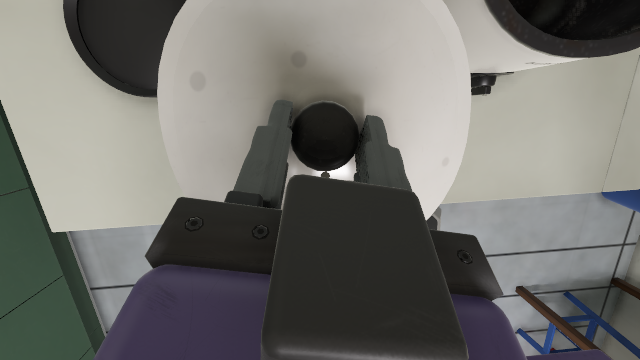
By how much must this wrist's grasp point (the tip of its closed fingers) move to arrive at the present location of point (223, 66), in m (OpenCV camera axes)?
(-0.068, -0.043, 0.010)

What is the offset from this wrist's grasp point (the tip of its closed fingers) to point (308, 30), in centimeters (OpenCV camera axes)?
(-1.1, -6.3, 0.4)

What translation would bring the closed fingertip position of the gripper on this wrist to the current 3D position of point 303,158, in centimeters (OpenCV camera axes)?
(-1.3, 2.0, -0.8)

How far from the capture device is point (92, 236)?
1.27m

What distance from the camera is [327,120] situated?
141mm

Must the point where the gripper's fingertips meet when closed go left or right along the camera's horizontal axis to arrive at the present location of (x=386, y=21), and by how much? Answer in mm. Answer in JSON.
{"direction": "right", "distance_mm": 40}

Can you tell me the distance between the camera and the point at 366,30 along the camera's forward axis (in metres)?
0.16

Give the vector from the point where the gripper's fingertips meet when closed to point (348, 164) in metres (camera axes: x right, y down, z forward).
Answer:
(0.017, 0.021, 0.024)

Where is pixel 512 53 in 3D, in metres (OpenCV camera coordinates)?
(0.182, -0.120, 0.236)

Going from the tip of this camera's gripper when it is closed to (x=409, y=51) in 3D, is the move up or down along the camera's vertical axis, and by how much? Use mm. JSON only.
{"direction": "up", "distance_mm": 55}

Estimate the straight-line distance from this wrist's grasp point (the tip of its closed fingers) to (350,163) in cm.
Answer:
3.7

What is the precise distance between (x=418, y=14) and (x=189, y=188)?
212mm

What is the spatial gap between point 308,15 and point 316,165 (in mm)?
97

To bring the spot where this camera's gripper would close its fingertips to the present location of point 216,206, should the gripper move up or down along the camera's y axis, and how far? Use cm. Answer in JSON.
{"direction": "down", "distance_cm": 4.0}

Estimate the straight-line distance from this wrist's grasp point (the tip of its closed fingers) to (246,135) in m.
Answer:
0.06

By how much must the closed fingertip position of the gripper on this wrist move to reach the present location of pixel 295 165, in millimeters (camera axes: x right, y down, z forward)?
(-21, 22, 22)

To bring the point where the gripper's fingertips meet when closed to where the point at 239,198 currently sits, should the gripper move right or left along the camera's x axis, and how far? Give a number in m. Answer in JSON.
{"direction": "left", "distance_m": 0.031}

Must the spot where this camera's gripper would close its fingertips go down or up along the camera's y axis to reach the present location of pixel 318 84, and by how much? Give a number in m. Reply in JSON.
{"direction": "up", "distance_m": 0.030}

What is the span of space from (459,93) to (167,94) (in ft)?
0.71

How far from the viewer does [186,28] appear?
0.550ft
